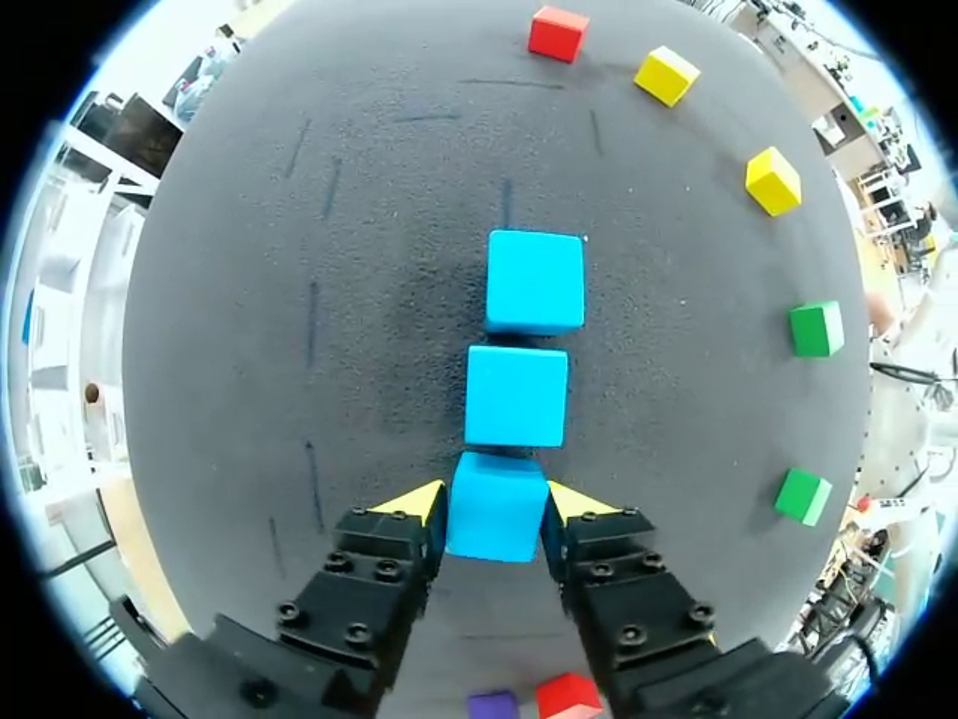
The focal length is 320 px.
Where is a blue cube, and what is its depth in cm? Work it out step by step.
Location: (536, 268)
Edge pixels: (488, 282), (584, 282)
Apparent size = 584 - 488 = 96 px
Real size ~ 3.0 cm
Depth = focal length * real size / apparent size = 320 * 3.0 / 96 = 10.0 cm
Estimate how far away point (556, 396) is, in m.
0.094
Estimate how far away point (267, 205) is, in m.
0.119
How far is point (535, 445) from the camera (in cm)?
9.3
